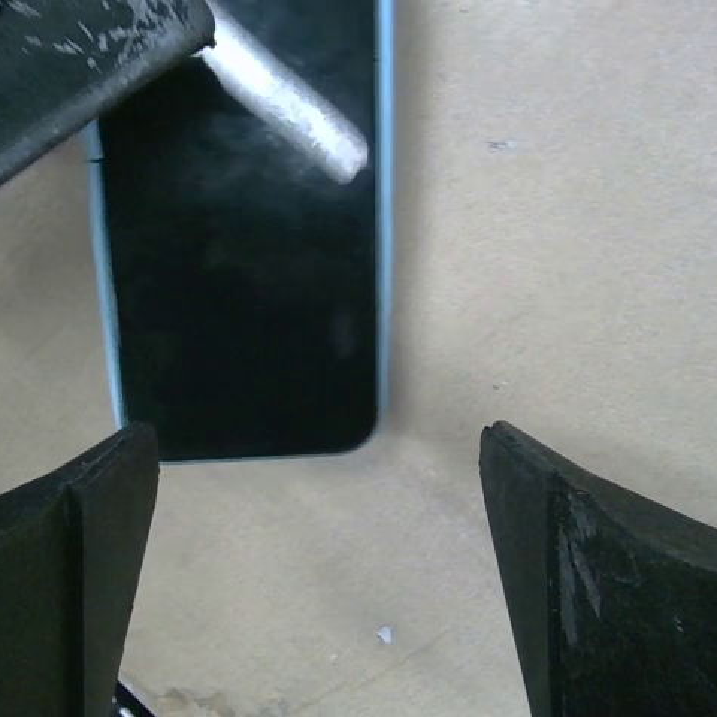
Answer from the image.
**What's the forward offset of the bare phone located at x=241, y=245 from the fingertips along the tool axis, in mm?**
I'd say 53 mm.

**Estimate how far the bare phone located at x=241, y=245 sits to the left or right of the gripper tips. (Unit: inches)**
Best guess: 0.8 in left.

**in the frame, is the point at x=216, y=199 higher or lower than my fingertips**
In the frame, the point at x=216, y=199 appears higher than the fingertips.

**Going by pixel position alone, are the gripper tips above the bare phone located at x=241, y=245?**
No.

